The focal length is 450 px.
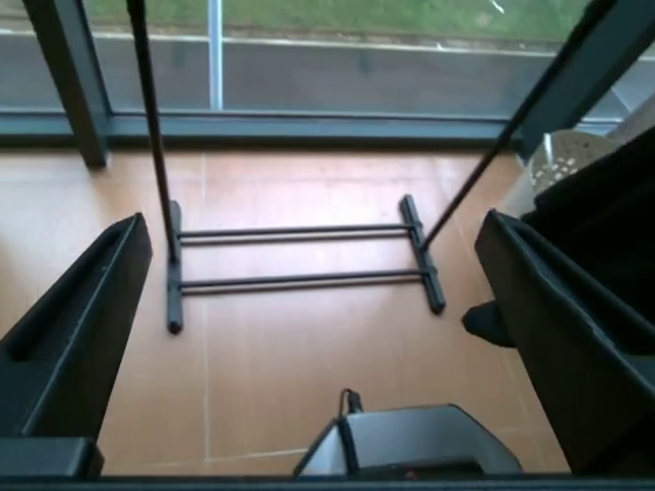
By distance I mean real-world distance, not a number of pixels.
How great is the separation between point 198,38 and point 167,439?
3.531 feet

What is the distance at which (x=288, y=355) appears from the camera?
1169 mm

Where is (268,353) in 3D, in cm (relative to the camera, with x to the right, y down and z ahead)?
(-15.6, 28.5, 115.9)

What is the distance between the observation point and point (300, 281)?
4.225ft

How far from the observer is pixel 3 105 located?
4.215ft

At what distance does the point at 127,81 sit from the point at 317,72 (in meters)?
0.597

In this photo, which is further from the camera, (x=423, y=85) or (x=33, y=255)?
(x=423, y=85)

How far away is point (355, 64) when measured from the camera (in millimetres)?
1445

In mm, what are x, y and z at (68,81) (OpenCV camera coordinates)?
(-639, -408, 1042)

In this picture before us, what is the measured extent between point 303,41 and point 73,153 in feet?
2.660

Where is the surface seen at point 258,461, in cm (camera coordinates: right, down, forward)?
(-16.0, 50.3, 102.0)

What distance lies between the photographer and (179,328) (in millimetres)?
1125

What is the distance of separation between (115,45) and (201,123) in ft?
1.146

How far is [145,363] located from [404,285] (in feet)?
2.501

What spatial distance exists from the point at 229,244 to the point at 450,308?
68.1cm

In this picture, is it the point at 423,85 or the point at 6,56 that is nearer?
the point at 6,56

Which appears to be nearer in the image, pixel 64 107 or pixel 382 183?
pixel 64 107

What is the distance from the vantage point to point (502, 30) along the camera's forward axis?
1436 mm

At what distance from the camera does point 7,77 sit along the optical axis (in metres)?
1.203

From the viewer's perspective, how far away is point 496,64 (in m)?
1.557

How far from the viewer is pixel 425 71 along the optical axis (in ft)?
5.007
